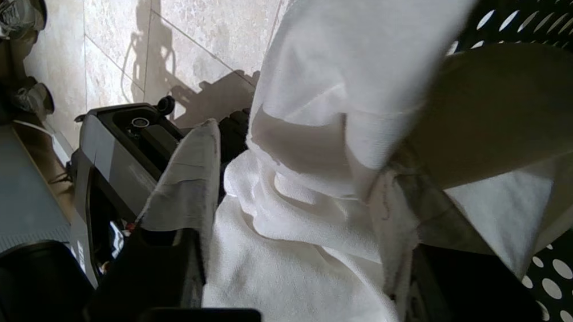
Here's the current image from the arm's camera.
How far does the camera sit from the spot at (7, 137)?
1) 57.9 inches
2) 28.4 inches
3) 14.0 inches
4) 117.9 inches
1)
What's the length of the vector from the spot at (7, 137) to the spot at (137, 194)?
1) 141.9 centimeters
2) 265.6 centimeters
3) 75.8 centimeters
1)
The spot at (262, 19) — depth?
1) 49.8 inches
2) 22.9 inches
2)
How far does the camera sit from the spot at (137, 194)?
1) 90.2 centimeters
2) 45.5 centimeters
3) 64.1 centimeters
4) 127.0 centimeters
2)
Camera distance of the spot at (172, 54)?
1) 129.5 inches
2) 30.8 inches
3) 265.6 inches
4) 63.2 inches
2)
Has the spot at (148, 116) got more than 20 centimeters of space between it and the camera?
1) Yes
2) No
1)
